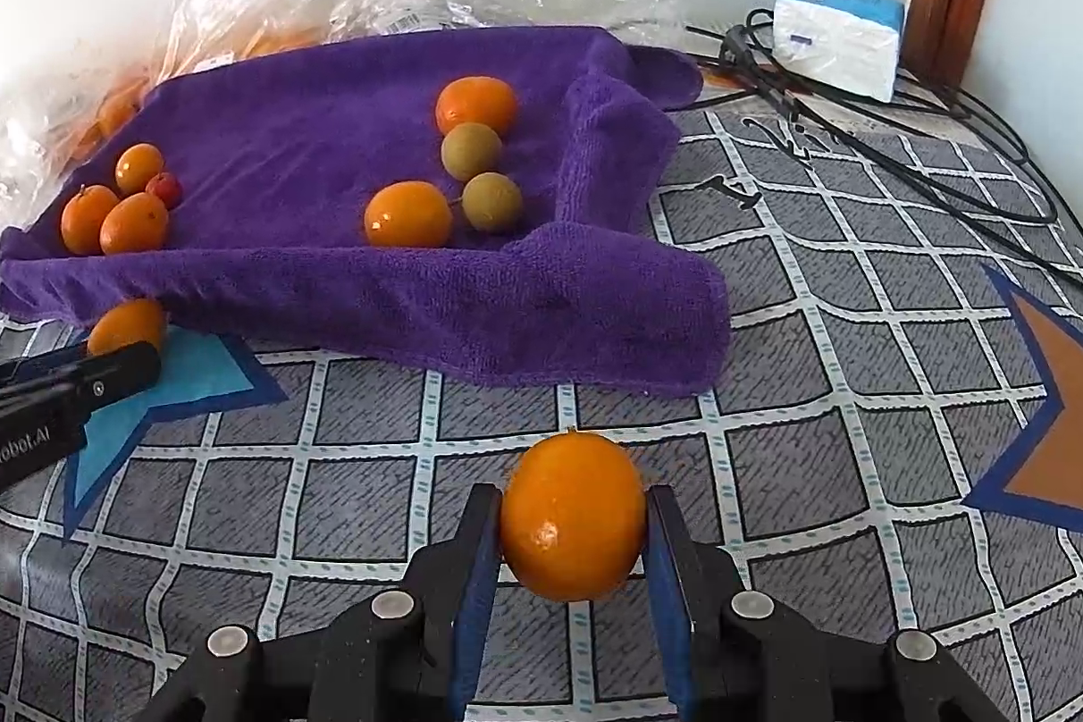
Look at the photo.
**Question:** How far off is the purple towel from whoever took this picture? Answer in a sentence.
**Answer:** The purple towel is at a depth of 0.267 m.

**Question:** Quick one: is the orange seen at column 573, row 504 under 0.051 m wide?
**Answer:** yes

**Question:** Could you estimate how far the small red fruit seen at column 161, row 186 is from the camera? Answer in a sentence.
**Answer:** The small red fruit seen at column 161, row 186 is at a depth of 0.233 m.

